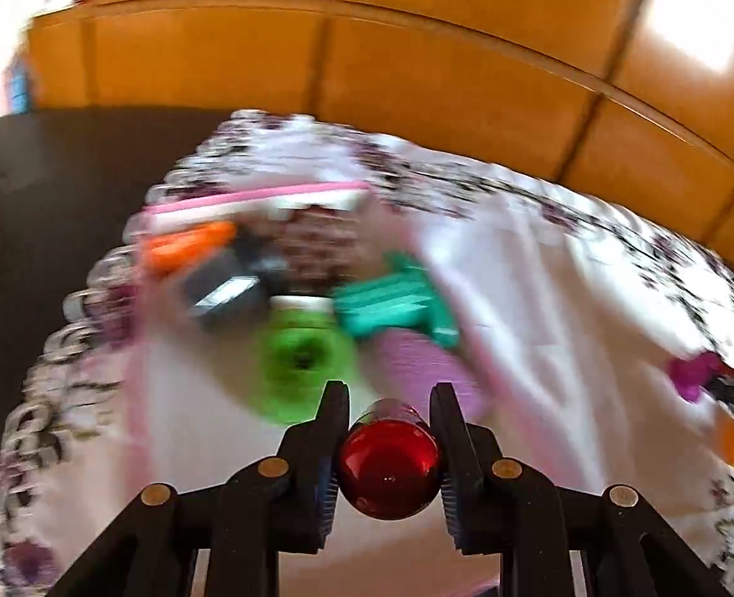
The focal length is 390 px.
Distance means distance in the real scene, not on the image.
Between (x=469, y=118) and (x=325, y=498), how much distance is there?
516mm

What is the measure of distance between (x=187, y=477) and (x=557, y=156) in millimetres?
579

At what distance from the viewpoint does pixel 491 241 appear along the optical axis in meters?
0.352

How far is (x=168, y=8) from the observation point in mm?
369

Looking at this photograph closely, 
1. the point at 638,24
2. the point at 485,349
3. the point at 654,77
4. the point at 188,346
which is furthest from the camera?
the point at 654,77

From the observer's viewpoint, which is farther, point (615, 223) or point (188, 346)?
point (615, 223)

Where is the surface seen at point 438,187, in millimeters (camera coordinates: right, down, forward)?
(75, -116, 396)

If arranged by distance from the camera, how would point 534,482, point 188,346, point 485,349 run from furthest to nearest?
point 485,349 → point 188,346 → point 534,482

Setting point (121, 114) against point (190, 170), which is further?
point (121, 114)

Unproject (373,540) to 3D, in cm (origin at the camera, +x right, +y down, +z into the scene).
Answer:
(0.2, 12.0, 16.7)

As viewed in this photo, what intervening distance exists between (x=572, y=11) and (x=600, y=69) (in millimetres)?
93

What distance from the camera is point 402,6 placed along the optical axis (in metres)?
0.373

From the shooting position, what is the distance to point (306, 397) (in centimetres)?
18.2

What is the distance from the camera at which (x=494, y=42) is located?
1.290 ft

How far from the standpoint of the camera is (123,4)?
0.355 m

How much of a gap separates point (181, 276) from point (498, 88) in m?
0.447

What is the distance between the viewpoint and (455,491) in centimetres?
7.0

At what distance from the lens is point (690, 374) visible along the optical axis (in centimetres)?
27.2

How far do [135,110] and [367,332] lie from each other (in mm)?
504

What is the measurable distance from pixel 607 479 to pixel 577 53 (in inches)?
19.22

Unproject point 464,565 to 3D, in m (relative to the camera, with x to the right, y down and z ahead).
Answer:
(0.048, 0.137, 0.162)

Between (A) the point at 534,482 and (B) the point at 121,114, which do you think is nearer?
(A) the point at 534,482

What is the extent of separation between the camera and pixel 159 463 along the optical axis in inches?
6.83
